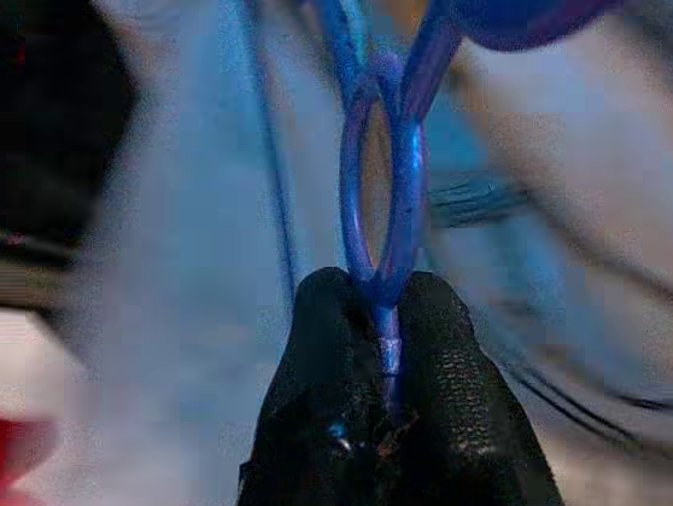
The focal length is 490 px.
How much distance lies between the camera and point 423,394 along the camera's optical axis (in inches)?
2.56

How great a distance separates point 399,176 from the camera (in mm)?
71

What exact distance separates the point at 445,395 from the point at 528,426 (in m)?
0.01

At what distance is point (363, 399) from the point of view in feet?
0.20

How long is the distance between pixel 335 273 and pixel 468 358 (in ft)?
0.08

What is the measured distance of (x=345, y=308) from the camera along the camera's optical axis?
0.08 metres

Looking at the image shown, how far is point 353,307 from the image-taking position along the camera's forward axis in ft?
0.25

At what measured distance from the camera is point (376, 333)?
0.248 feet

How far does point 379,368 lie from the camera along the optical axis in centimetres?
7.0

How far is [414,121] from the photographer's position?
0.07 m

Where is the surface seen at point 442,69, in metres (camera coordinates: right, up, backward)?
(0.014, 0.024, -0.063)

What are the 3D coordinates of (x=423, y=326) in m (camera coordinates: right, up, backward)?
(0.013, -0.011, -0.073)

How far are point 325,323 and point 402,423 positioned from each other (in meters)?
0.02
